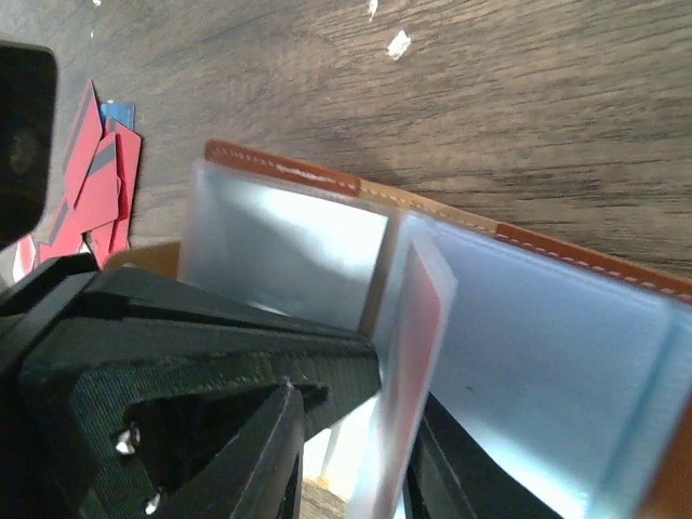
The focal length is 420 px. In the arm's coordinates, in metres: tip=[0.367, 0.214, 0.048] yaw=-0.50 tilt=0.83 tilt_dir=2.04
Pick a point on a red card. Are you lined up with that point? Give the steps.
Red card: at (84, 135)
Going straight down, the gripper lands at: (384, 398)
Offset right in the picture ≈ -0.275 m
Offset up in the picture ≈ 0.121 m
Picture right, in the arm's axes = (cos(yaw), sin(yaw)) = (cos(-0.50), sin(-0.50)) = (0.878, -0.479)
Picture up, in the arm's axes = (-sin(yaw), cos(yaw)) = (0.479, 0.878)
Move = offset right · picture right + offset up · picture up = -0.275 · (0.878, -0.479) + 0.121 · (0.479, 0.878) = (-0.183, 0.238) m
Target = tip + move = (0.367, 0.214) + (-0.183, 0.238) = (0.184, 0.452) m
Distance to move = √((-0.183)² + 0.238²) = 0.300 m
Lined up (within 0.02 m)? 0.300 ≥ 0.02, so no
